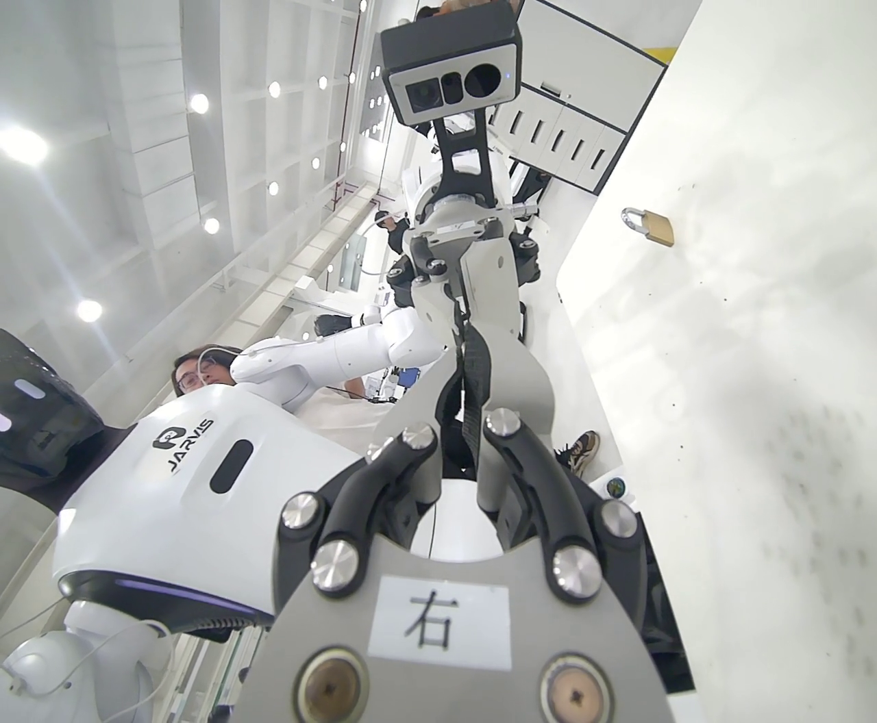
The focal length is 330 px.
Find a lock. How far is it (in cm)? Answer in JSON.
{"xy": [648, 226], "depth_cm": 37.2}
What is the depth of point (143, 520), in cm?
31.4
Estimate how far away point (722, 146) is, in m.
0.333
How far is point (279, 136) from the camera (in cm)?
468.9
